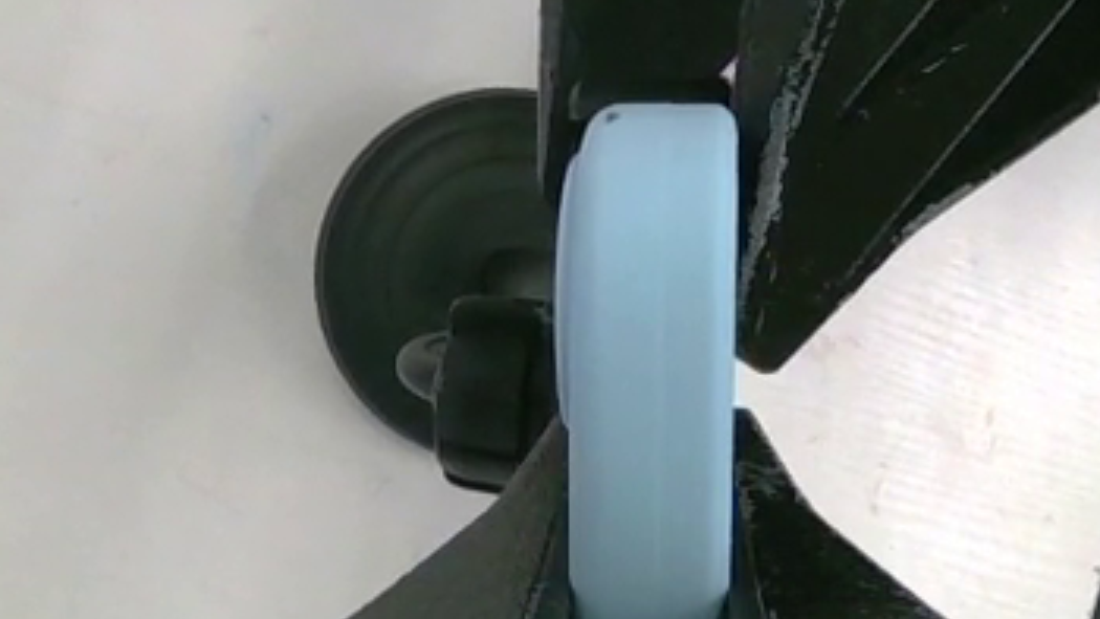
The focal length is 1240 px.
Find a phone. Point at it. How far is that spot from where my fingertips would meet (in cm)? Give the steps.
Where the fingertips would meet: at (657, 434), depth ≈ 14.9 cm
Phone: at (642, 460), depth ≈ 9.2 cm
Ahead = object depth - fingertip depth = 9.2 - 14.9 = -5.7 cm
Right of the fingertips ≈ 0.0 cm
Down from the fingertips ≈ -0.5 cm
Total distance = √(ahead² + right² + down²) = √((-5.7)² + 0.0² + (-0.5)²) = 5.7 cm
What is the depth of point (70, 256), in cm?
37.5
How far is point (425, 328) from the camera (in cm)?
36.7
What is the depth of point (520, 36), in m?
0.396
